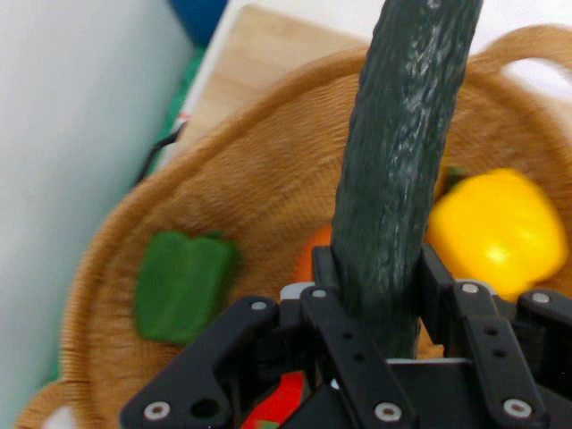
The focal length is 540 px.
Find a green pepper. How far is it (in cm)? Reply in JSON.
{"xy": [185, 276], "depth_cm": 36.0}
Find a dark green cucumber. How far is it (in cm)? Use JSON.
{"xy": [412, 76], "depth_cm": 16.3}
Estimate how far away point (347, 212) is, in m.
0.177
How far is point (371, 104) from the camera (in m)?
0.171
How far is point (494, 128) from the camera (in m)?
0.384
